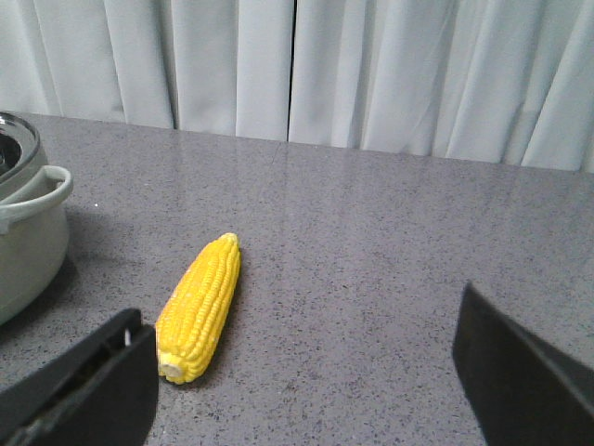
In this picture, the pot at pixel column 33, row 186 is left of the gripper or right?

It's left for the pot at pixel column 33, row 186.

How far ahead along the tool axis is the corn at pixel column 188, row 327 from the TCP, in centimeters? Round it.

The corn at pixel column 188, row 327: 20 cm.

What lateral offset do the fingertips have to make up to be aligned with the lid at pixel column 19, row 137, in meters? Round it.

Best guess: 0.25 m to the left.

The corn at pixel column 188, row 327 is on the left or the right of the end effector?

Left, that's it.

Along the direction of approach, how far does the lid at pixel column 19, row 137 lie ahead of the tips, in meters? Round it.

Still 0.31 m.

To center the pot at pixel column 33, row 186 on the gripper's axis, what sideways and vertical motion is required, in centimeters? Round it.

To line the gripper up with the pot at pixel column 33, row 186 in its own frame, it should move 21 cm to the left and 4 cm down.

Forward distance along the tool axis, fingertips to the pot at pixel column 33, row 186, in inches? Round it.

The pot at pixel column 33, row 186: 10 in.

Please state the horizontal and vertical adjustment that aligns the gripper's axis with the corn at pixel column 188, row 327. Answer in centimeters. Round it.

The gripper should go 8 cm to the left and 13 cm down.

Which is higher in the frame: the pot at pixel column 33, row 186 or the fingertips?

The pot at pixel column 33, row 186 is higher in the frame.

